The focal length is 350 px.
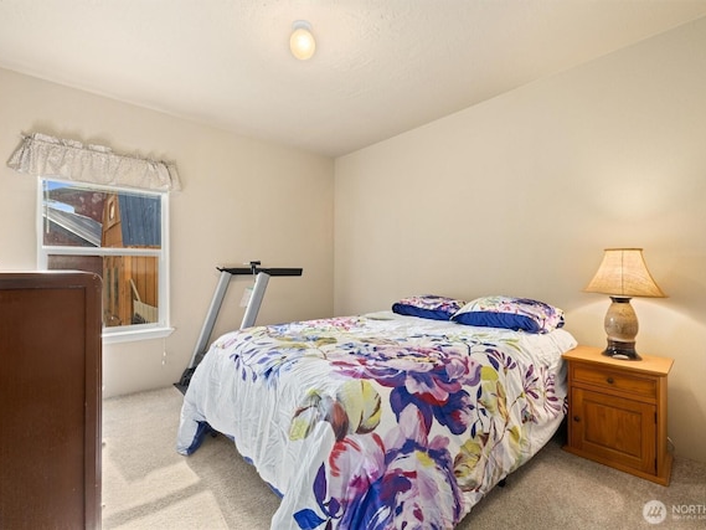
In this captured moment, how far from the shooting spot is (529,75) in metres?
2.61

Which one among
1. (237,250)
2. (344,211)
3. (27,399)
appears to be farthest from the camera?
(344,211)

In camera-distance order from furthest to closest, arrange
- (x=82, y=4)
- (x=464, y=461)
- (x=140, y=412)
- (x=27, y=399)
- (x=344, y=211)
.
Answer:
1. (x=344, y=211)
2. (x=140, y=412)
3. (x=82, y=4)
4. (x=464, y=461)
5. (x=27, y=399)

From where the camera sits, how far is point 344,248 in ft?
14.5

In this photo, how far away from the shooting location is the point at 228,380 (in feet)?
6.05

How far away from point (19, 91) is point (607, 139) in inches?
166

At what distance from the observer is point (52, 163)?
8.75ft

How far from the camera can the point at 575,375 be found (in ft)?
6.77

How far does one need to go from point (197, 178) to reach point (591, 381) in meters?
3.57

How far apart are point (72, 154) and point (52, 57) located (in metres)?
0.66

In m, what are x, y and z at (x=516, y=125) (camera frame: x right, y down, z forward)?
(1.34, -1.13, 2.80)

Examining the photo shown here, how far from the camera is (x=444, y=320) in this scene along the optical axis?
9.03ft

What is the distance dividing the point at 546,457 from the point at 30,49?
4.14 meters

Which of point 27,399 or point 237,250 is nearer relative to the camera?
point 27,399

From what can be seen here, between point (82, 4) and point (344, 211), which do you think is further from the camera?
point (344, 211)

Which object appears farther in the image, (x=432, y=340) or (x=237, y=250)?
(x=237, y=250)

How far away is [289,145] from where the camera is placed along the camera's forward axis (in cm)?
406

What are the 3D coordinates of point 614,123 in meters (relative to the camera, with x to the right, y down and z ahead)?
(1.76, -0.95, 2.30)

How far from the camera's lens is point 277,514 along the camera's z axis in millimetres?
1217

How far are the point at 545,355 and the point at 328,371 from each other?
139cm

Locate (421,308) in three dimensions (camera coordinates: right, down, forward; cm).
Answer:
(58, 37, 294)

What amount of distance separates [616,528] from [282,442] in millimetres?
1484

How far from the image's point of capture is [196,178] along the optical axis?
341 centimetres
